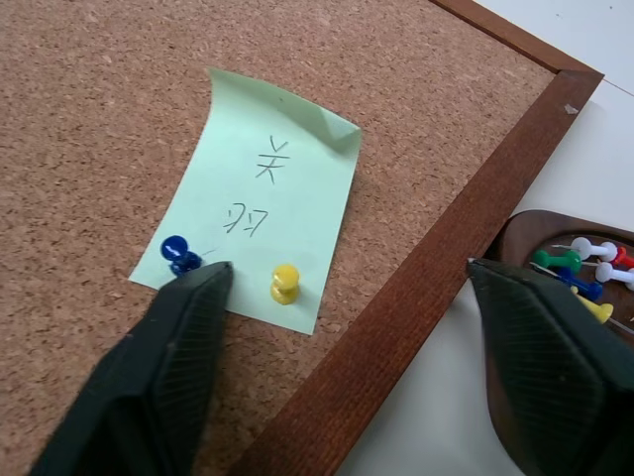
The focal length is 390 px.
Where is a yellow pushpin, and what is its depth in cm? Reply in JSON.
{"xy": [285, 284], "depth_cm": 9.9}
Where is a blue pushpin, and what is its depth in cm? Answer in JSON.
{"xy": [178, 254], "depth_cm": 9.9}
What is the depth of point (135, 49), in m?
0.147
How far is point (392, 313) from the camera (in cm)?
10.8
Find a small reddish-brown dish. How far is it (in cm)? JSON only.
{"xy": [581, 273], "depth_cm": 13.1}
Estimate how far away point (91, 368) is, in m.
0.091
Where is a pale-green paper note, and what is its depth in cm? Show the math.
Location: (263, 183)
Opposite edges: (184, 177), (341, 225)
Size in pixels = sqrt((341 - 184)^2 + (225 - 177)^2) = 164 px
Physical size ≈ 5.2 cm
Depth = focal length * physical size / size in pixels = 390 * 5.2 / 164 = 12.4 cm
